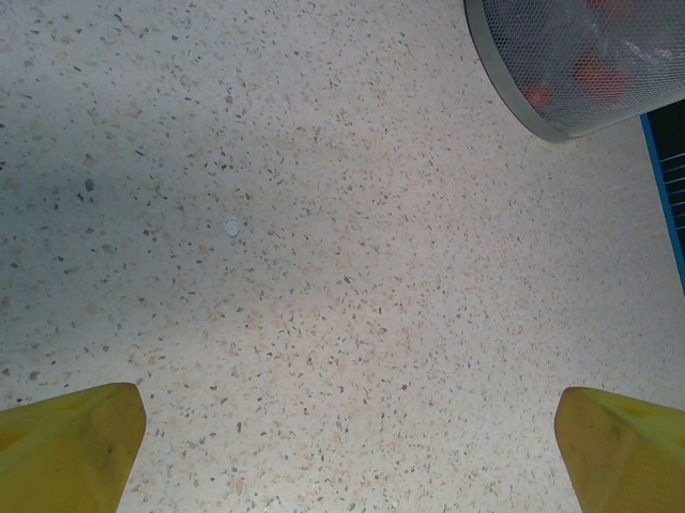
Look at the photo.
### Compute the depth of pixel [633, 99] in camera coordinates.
~346 mm

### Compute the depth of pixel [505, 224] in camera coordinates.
~349 mm

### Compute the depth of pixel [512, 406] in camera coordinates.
~304 mm

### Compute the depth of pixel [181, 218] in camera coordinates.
~194 mm

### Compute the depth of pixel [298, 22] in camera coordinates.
~261 mm

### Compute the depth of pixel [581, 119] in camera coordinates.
~378 mm

